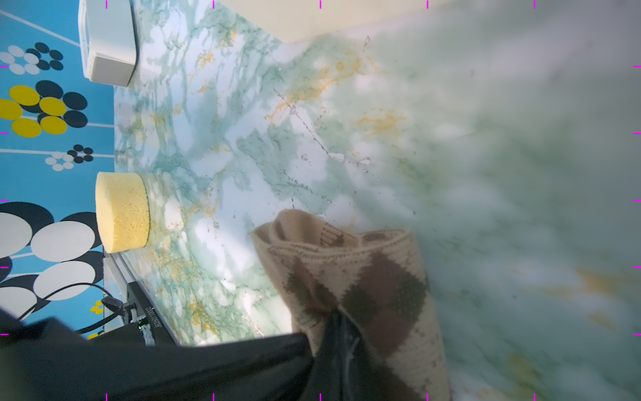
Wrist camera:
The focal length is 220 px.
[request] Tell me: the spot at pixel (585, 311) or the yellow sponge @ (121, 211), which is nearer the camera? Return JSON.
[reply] {"estimate": "spot at pixel (585, 311)"}
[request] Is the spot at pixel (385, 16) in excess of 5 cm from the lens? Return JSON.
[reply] {"estimate": true}
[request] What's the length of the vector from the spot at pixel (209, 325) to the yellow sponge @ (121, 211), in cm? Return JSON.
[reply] {"estimate_cm": 18.6}
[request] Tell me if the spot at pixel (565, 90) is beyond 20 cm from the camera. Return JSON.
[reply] {"estimate": false}
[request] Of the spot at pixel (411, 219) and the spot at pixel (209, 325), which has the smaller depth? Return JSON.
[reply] {"estimate": "spot at pixel (411, 219)"}
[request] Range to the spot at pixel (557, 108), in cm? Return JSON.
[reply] {"estimate_cm": 7.0}
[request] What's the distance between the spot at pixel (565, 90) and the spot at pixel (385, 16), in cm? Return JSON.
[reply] {"estimate_cm": 7.2}
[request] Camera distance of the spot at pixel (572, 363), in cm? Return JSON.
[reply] {"estimate_cm": 7.1}
